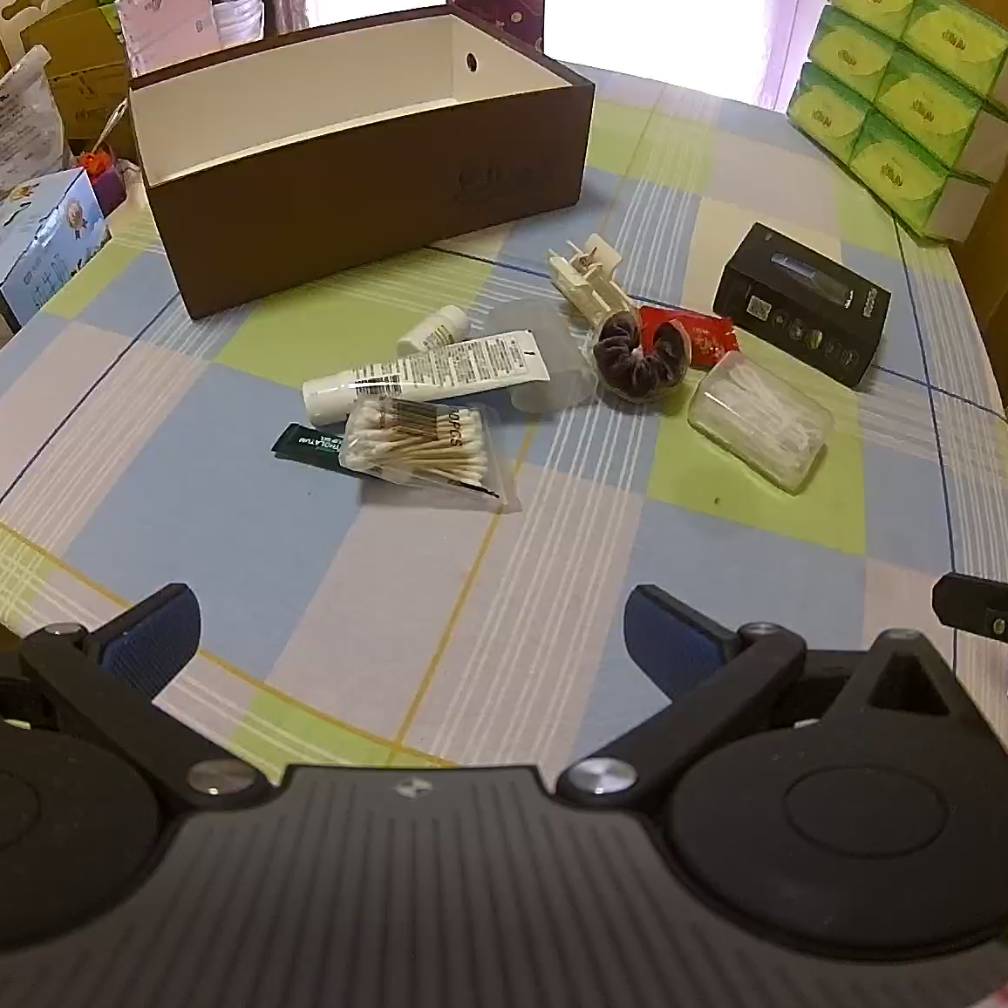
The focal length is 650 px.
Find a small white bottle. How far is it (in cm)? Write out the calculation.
Location: (449, 324)
Opposite edges: (397, 347), (467, 317)
Size in pixels = sqrt((467 - 397)**2 + (347 - 317)**2) = 76 px
True size ~ 5.0 cm
Distance = focal length * true size / size in pixels = 650 * 5.0 / 76 = 42.8 cm
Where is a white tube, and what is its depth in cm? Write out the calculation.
Location: (497, 360)
Opposite edges: (303, 400), (539, 353)
Size in pixels = sqrt((539 - 303)**2 + (400 - 353)**2) = 241 px
True size ~ 14.0 cm
Distance = focal length * true size / size in pixels = 650 * 14.0 / 241 = 37.8 cm
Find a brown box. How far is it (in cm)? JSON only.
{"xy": [318, 152], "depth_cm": 39.6}
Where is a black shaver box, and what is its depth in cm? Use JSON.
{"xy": [778, 289], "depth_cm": 39.3}
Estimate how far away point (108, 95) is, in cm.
109.1
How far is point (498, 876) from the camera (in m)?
0.046
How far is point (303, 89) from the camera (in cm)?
58.4
